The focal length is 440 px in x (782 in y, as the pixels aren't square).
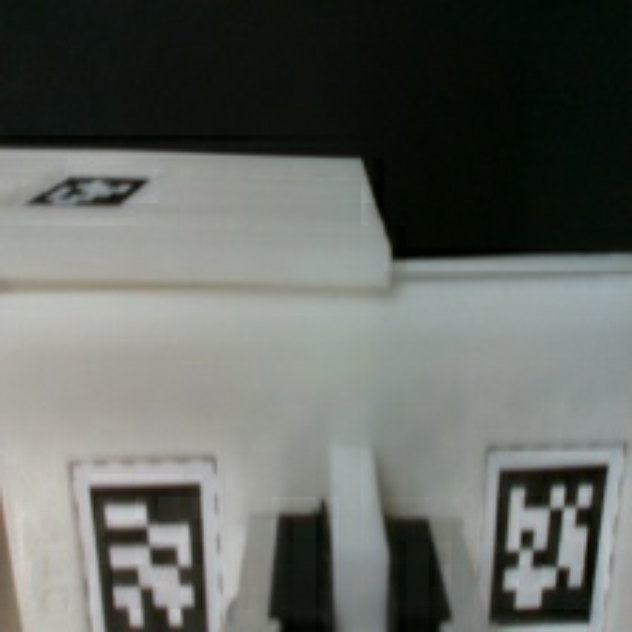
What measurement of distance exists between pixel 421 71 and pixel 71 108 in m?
0.10

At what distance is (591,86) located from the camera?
121 mm

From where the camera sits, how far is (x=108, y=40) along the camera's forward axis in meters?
0.12

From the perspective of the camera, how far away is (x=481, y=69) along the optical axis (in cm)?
12.0

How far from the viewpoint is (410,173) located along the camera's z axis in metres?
0.13

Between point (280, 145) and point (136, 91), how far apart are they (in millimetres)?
40

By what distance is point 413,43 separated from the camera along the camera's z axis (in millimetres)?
120

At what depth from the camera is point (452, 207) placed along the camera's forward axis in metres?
0.13

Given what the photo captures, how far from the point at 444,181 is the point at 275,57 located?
0.05 m

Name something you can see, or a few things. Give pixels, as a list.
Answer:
- cabinet [198, 339]
- flat tagged panel [170, 213]

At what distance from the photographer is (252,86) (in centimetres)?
12.2

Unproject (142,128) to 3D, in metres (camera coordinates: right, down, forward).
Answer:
(-0.050, -0.029, 0.125)

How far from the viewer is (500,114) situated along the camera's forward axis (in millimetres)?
123

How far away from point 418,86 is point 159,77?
0.232 ft

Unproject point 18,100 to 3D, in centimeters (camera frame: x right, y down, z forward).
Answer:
(-8.4, -3.3, 12.4)
